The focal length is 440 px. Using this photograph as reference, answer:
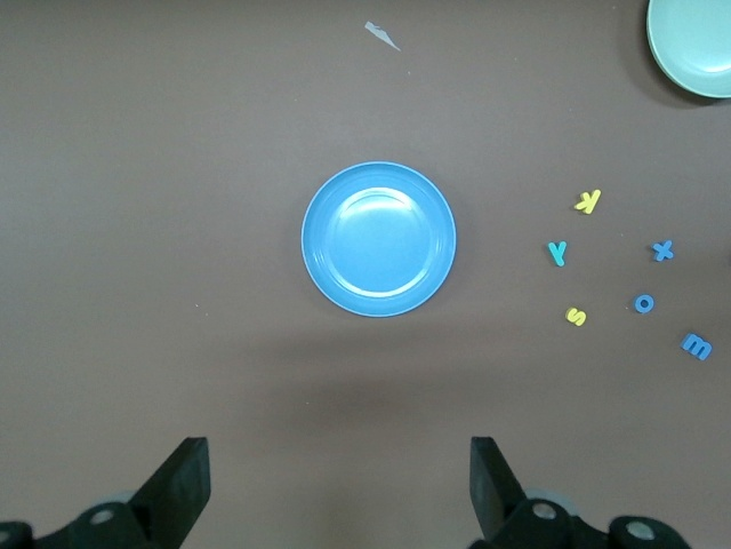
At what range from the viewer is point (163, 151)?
57.8 cm

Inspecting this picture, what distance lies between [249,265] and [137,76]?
28.3cm

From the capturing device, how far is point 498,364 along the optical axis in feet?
1.990

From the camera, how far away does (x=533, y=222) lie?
1.919 feet

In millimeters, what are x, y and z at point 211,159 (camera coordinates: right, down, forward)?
(-206, -157, 579)

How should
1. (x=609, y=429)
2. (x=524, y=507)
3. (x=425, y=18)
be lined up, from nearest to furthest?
1. (x=524, y=507)
2. (x=425, y=18)
3. (x=609, y=429)

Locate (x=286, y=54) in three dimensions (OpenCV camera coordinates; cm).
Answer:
(-10.6, -28.8, 56.3)

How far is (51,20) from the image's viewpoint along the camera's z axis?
1.839 feet

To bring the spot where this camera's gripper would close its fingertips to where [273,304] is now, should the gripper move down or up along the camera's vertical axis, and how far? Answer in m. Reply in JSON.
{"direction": "up", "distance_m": 0.028}

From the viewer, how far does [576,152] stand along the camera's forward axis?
575 millimetres

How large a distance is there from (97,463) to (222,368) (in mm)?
232

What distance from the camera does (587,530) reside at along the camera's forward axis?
105 millimetres

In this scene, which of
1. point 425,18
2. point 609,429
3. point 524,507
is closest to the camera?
point 524,507

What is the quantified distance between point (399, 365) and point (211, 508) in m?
0.343

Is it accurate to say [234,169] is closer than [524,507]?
No

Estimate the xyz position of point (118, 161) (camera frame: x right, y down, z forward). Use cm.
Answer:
(-33.1, -15.5, 58.0)

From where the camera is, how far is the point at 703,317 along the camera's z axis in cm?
59.7

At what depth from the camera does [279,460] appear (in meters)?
0.624

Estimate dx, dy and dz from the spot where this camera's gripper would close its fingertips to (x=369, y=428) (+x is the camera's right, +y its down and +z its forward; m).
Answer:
(0.011, 0.145, 0.454)

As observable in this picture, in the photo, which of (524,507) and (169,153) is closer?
(524,507)

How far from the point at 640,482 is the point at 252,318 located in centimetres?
59.3

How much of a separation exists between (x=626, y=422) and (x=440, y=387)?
0.267 metres

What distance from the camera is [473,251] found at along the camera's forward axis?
1.935ft

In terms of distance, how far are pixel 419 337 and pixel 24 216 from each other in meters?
0.556

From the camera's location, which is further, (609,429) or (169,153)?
(609,429)

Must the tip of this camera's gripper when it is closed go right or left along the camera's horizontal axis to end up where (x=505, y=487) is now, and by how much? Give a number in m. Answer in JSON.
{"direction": "right", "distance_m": 0.046}

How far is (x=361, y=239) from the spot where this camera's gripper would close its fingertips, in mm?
432
